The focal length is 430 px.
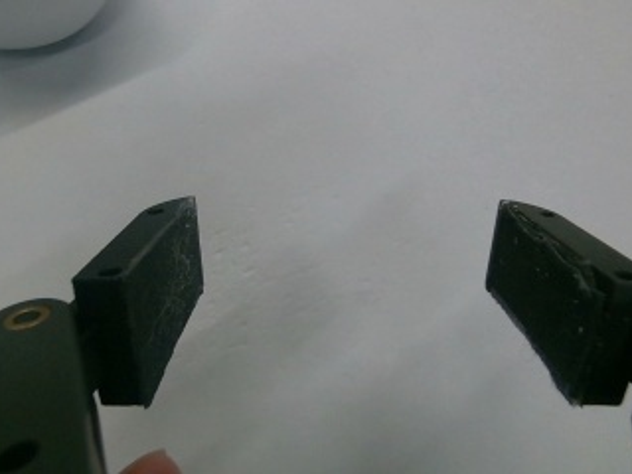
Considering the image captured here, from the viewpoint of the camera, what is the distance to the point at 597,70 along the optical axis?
0.617 ft

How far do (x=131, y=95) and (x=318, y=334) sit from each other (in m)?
0.12

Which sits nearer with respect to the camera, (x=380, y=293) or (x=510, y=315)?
(x=510, y=315)

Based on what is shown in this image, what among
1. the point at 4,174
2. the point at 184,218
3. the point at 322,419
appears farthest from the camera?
the point at 4,174

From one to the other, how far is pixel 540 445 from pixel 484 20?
17.4 cm

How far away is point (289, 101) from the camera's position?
170 mm

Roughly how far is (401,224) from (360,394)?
0.196ft

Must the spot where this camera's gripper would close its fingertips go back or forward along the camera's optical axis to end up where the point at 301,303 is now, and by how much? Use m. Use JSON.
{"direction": "forward", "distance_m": 0.034}

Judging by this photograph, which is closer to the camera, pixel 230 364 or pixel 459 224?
pixel 230 364

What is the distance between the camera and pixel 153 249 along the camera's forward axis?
8.2cm

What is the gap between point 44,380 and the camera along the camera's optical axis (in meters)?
0.06

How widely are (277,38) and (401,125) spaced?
6.5 centimetres

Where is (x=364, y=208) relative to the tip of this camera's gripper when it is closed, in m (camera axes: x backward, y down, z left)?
(-0.048, -0.006, -0.012)

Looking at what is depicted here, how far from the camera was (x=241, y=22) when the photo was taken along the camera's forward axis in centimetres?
18.3

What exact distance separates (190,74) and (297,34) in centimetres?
4.9

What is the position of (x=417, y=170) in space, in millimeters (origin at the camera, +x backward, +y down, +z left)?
(-162, -25, -39)

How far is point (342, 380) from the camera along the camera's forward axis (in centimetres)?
13.4

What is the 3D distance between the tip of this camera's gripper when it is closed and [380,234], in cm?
4.8

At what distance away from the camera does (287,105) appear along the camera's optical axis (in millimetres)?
169

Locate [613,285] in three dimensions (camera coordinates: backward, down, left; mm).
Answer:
(-71, 8, -49)

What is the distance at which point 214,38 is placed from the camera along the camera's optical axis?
17.9 cm

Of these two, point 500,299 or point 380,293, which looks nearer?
point 500,299

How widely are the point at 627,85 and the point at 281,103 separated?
0.15 meters

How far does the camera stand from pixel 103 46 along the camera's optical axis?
0.566 feet

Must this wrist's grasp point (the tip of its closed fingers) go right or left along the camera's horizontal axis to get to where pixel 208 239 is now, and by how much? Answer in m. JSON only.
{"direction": "left", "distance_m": 0.042}

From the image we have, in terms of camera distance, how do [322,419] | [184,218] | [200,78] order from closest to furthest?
1. [184,218]
2. [322,419]
3. [200,78]

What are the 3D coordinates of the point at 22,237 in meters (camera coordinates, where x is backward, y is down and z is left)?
(-0.142, 0.000, 0.098)
